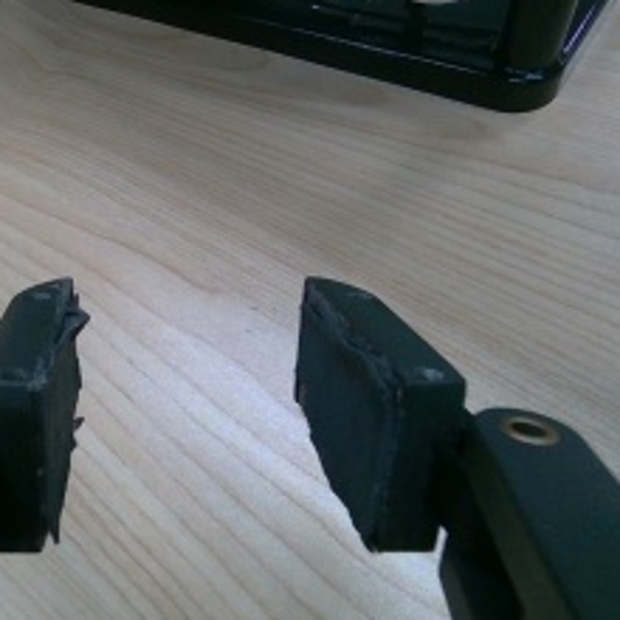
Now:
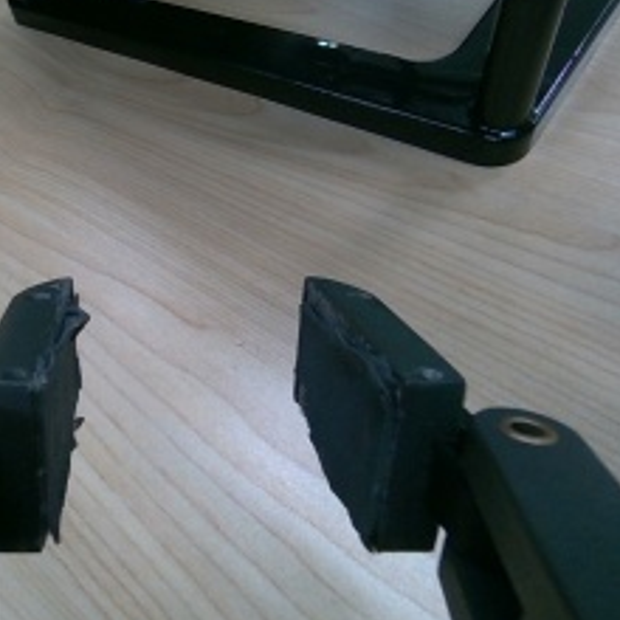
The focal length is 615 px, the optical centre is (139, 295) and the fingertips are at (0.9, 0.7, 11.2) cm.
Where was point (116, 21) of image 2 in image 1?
out of view
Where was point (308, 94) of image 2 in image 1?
[320, 44]
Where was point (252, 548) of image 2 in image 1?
[275, 519]
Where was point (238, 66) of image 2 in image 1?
[243, 17]
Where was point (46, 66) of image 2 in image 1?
[39, 27]
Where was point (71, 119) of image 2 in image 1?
[67, 81]
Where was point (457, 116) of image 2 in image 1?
[480, 60]
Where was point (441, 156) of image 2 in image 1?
[461, 103]
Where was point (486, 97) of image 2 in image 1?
[510, 38]
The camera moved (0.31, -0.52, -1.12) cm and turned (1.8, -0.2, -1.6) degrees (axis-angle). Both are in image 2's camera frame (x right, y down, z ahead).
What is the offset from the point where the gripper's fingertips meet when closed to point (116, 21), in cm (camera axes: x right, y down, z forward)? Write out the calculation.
In image 1: out of view, so can't triangulate
Estimated depth ≈ 29.8 cm
Right of the camera = (x - centre x) × depth / focal length = (116 - 139) × 29.8 / 615 = -1.1 cm
Down from the camera = (y - centre y) × depth / focal length = (21 - 295) × 29.8 / 615 = -13.3 cm
From the fingertips = (right, down, depth) - fingertips = (-1.1, -13.3, 29.8) - (0.9, 0.7, 11.2) = (-2.0, -14.0, 18.6) cm
Is that point where the fingertips would close? no
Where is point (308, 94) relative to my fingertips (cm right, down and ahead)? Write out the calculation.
In image 1: (320, 44)
Lens distortion: small
With the camera's turn undone = (320, 44) rotated by (-1.8, 0.2, 1.6) degrees = (327, 71)
Parallax in y = 71 - 94 = -23 px
Pixels from centre = 71 - 295 = -224 px
Depth = (focal length × move down - pixels from centre × move ahead) / parallax = (615 × (-0.52) - (-224) × (-1.12)) / (-23) = (-319.8 - 250.88) / (-23) = -570.68 / (-23) = 24.8 cm
Right of the camera = (x - centre x) × depth / focal length = (308 - 139) × 24.8 / 615 = 6.8 cm
Down from the camera = (y - centre y) × depth / focal length = (94 - 295) × 24.8 / 615 = -8.1 cm
From the fingertips = (right, down, depth) - fingertips = (6.8, -8.1, 24.8) - (0.9, 0.7, 11.2) = (5.9, -8.8, 13.6) cm
Is that point where the fingertips would close? no
